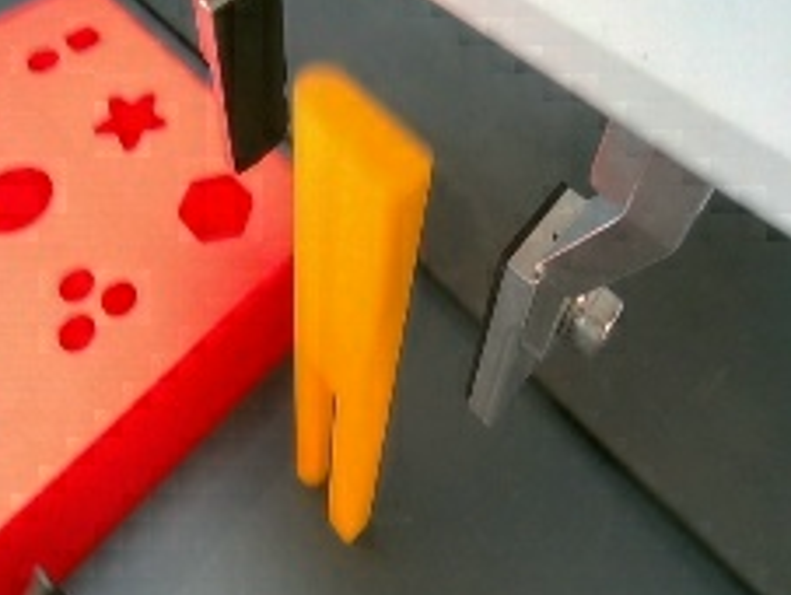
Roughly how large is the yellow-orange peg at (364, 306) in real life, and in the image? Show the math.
True span ≈ 14.5 cm
Edges: (364, 89), (364, 530)
Span in pixels = 530 - 89 = 441 px
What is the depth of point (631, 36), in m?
0.067
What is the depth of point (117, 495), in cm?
22.8
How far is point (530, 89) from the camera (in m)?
0.274
